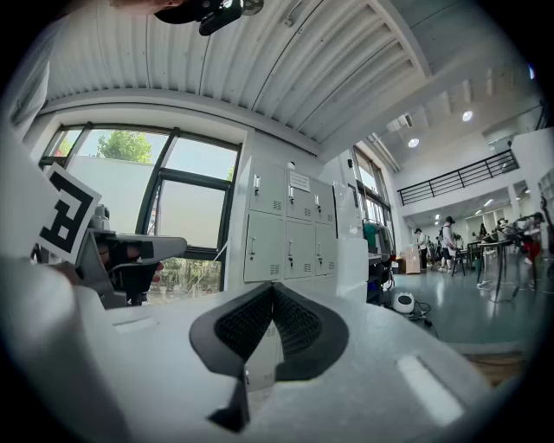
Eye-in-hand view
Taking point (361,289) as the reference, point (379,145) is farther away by 8 ft.
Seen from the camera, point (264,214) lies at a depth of 3 ft.
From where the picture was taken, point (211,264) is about 4 ft away.
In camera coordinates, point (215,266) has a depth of 4 ft.
